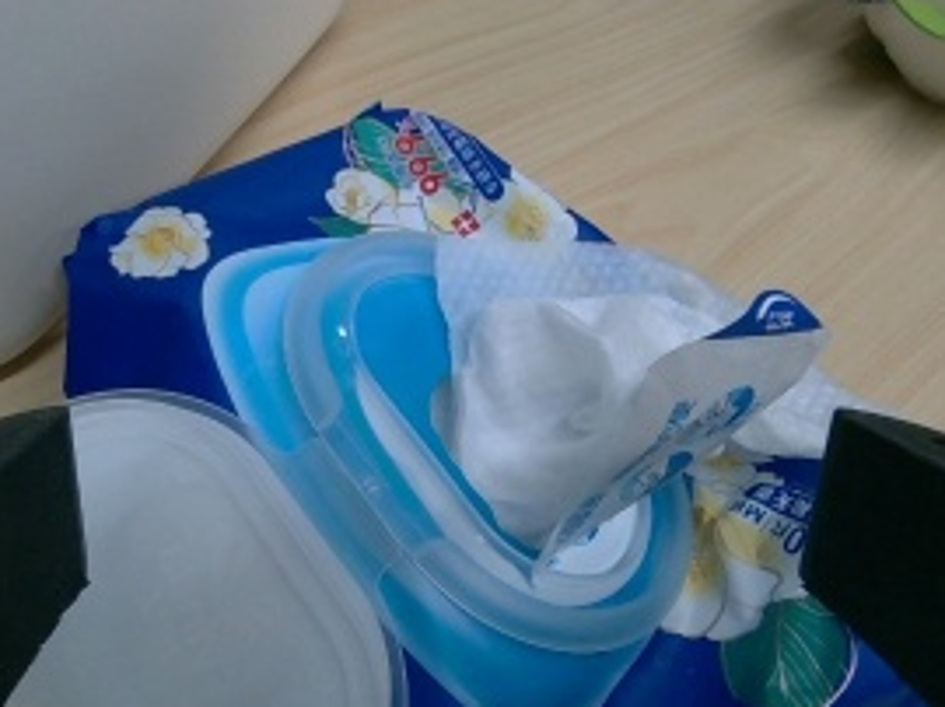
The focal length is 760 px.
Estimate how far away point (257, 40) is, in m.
0.249
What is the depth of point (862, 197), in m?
0.294
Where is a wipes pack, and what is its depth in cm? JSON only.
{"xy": [537, 418], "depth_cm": 16.2}
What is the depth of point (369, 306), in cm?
16.3
